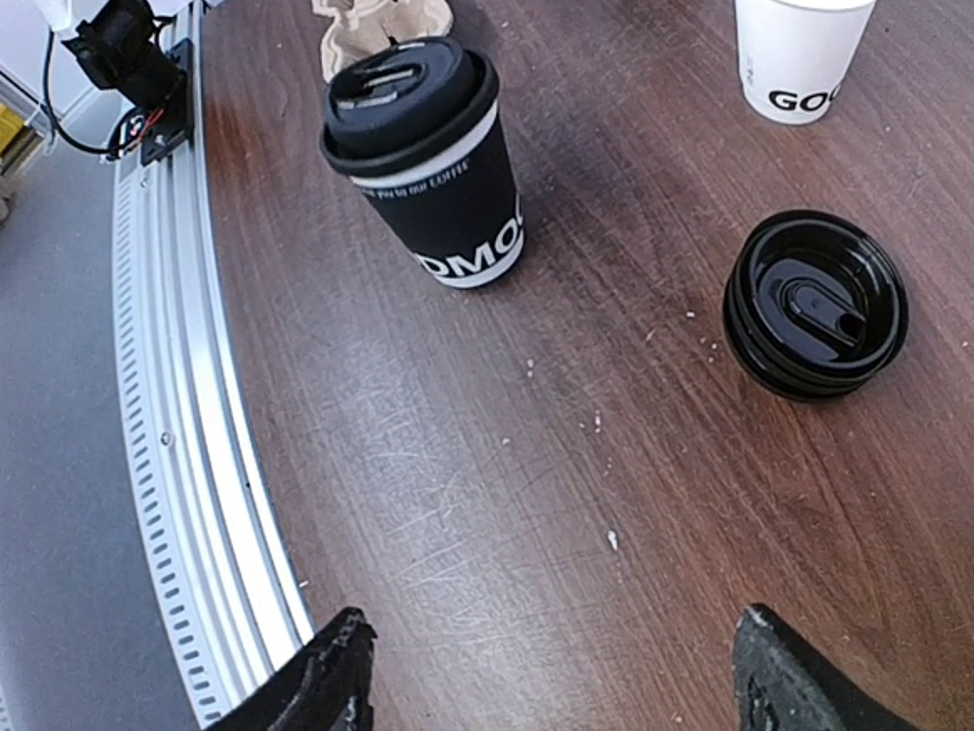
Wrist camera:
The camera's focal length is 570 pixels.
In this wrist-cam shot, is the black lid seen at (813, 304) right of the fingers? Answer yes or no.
yes
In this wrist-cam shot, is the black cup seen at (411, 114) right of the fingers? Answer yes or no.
no
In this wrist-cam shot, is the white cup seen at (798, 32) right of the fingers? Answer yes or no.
yes
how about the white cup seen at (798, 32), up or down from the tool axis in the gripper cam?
up
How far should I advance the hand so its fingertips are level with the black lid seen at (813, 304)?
17.7 cm
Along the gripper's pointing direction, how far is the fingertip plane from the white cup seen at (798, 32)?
22.4 cm
